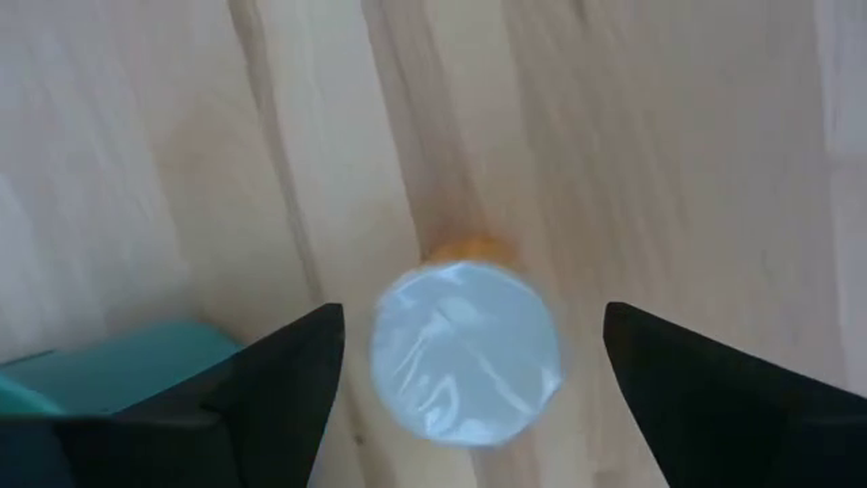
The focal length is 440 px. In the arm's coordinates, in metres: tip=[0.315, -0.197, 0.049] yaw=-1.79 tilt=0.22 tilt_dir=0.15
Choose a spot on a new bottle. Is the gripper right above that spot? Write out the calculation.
New bottle: pixel (463, 354)
Spot straight below the gripper: (477, 324)
Error right in the image ≈ -0.003 m
Error up in the image ≈ -0.004 m
Image right, in the arm's axes = (cos(yaw), sin(yaw)) = (cos(-1.79), sin(-1.79)) = (-0.217, -0.976)
Image up, in the arm's axes = (-sin(yaw), cos(yaw)) = (0.976, -0.217)
Move = error right × image right + error up × image up = -0.003 × (-0.217, -0.976) + (-0.004) × (0.976, -0.217) = (-0.003, 0.004) m
Goal = tip + move = (0.315, -0.197) + (-0.003, 0.004) = (0.312, -0.193) m
Distance to move = √((-0.003)² + 0.004²) = 0.005 m
Lined up (within 0.02 m)? 0.005 < 0.02, so yes
